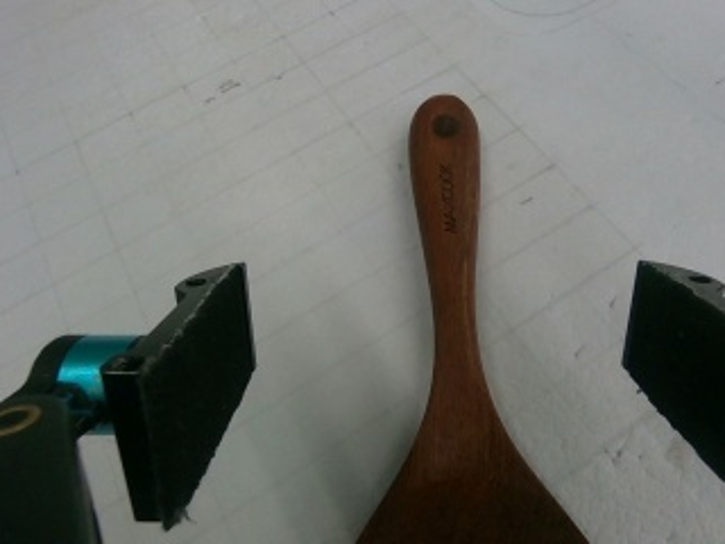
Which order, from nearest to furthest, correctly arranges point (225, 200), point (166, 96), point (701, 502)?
point (701, 502), point (225, 200), point (166, 96)

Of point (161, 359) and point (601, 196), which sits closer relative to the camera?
point (161, 359)

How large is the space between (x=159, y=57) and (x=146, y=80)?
13mm

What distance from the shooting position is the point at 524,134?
0.171 m

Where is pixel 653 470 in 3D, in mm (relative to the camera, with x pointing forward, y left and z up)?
(121, -74, -50)

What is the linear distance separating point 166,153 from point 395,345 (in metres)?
0.117

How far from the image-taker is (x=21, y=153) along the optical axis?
0.203m

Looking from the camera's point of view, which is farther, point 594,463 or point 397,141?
point 397,141

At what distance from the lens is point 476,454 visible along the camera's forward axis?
0.118 metres

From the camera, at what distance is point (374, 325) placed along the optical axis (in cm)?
14.9

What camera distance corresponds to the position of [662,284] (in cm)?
8.1

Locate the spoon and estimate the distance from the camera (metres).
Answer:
[451,341], 0.132 metres

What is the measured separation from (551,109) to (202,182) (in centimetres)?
12.9

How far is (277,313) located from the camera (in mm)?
156

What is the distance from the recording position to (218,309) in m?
0.087

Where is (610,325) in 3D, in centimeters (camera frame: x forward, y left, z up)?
(13.8, -7.2, -1.5)

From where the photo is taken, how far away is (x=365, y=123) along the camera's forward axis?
0.601 feet

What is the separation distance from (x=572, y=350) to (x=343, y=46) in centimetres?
14.9
